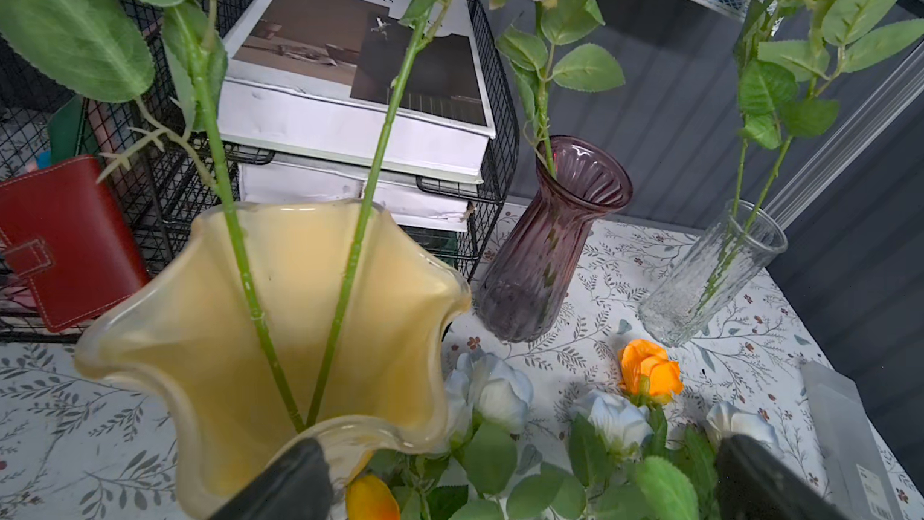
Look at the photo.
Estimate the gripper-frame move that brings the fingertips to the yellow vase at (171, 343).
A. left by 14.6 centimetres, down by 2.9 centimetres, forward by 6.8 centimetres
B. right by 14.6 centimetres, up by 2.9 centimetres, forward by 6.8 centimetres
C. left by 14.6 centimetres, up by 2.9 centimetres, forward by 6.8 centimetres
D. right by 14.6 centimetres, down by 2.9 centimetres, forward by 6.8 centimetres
A.
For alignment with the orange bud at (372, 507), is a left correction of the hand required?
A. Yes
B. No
A.
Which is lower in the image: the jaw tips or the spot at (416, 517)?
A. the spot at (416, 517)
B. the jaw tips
A.
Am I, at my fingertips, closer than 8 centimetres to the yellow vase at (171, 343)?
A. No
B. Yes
A.
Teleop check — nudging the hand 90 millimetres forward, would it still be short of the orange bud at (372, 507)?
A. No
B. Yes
B.
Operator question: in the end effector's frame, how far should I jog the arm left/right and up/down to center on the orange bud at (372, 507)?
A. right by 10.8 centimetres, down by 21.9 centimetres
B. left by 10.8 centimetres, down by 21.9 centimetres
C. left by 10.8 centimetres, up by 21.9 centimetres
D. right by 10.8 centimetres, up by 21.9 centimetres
B.
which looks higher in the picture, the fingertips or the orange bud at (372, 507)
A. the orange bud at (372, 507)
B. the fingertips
B.
